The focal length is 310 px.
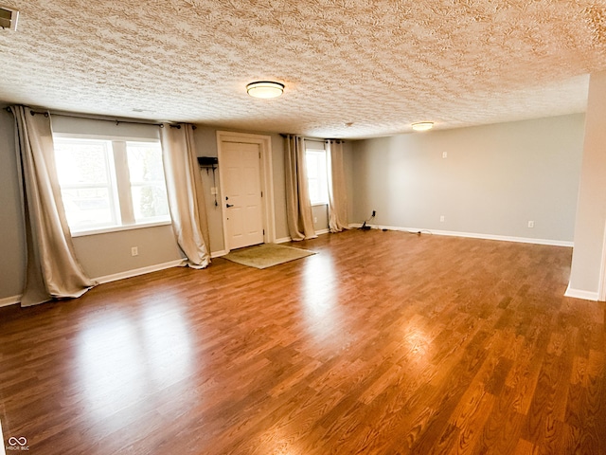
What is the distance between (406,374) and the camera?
208 cm

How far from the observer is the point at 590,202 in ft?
9.91

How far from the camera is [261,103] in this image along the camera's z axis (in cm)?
362

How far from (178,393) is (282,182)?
4.94 m

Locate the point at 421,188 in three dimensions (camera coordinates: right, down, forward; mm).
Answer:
(2677, -885, 6973)

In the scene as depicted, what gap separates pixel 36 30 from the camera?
5.83ft

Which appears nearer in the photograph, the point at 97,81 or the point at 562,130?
the point at 97,81

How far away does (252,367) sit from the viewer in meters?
2.23

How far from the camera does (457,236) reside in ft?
21.3

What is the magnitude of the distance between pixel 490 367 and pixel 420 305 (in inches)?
40.9

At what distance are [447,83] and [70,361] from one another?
4106 mm

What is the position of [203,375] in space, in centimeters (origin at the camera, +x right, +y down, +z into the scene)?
(-69, 103, 215)

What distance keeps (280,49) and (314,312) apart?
2.30m

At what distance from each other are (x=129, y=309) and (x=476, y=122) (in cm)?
619

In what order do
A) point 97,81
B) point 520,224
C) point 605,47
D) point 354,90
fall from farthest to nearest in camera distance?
1. point 520,224
2. point 354,90
3. point 97,81
4. point 605,47

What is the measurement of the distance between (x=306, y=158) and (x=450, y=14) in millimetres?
5331

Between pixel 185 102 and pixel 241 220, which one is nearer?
pixel 185 102

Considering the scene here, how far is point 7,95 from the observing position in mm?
3041

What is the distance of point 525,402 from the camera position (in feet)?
5.86

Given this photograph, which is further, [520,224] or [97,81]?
[520,224]

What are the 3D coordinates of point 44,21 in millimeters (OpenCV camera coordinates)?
(-1406, -1118, 1681)

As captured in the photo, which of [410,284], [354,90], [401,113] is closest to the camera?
[354,90]

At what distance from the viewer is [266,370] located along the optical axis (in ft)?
7.20
